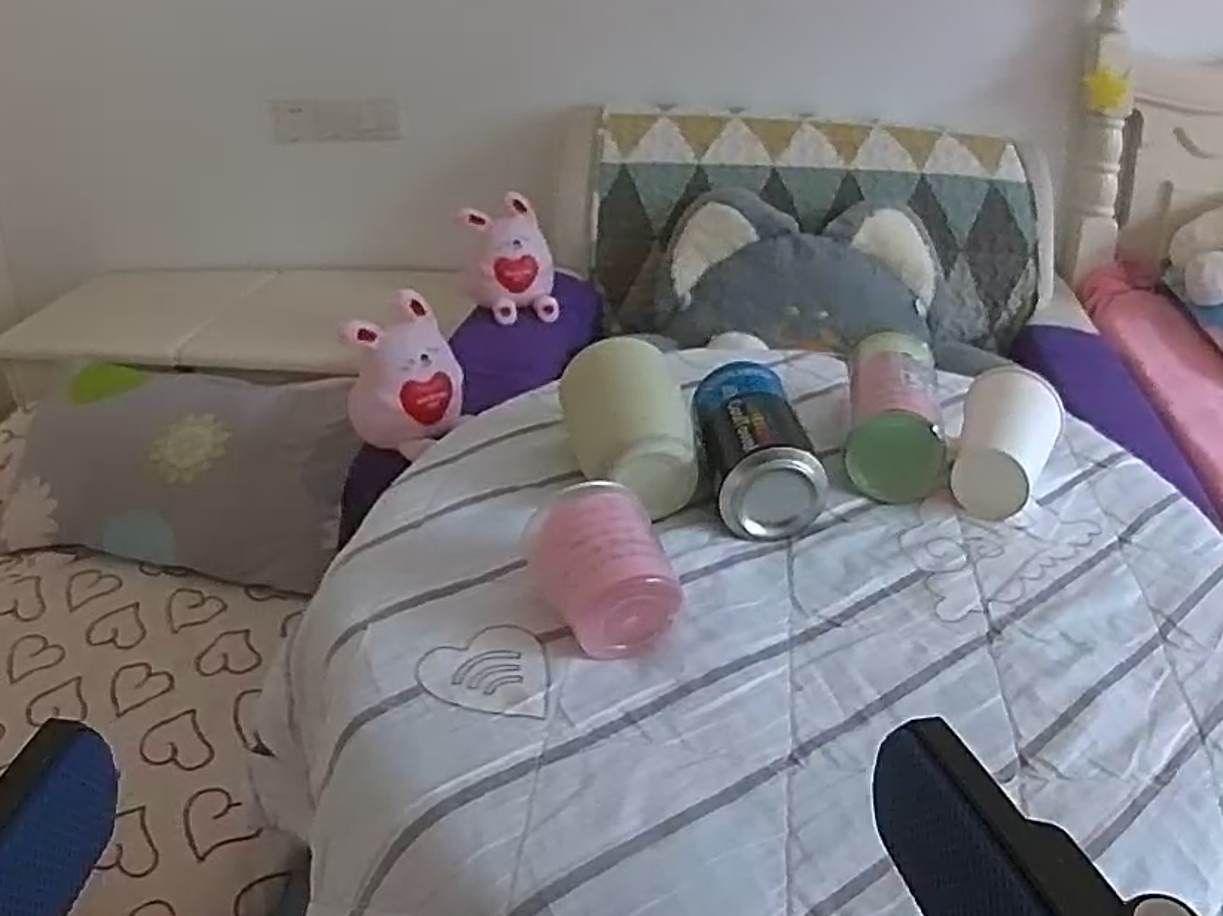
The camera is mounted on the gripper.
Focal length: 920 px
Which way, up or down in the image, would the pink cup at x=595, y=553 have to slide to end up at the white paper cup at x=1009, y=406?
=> up
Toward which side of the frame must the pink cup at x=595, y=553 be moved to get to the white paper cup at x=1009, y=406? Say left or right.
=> right
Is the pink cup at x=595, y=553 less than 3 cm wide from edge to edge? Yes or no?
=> no
